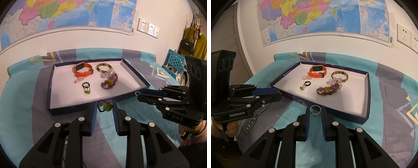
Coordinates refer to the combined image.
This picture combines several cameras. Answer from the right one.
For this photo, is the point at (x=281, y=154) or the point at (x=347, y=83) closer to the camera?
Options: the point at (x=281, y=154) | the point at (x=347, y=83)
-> the point at (x=281, y=154)
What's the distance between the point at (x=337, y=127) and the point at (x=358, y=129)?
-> 0.023 meters.
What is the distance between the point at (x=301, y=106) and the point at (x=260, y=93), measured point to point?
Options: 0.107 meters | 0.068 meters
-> 0.107 meters
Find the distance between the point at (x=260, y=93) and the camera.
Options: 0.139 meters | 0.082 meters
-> 0.139 meters
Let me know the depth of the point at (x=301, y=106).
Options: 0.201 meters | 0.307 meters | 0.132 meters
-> 0.201 meters
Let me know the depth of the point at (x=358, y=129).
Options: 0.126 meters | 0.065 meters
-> 0.065 meters
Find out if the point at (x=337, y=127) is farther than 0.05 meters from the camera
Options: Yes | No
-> Yes
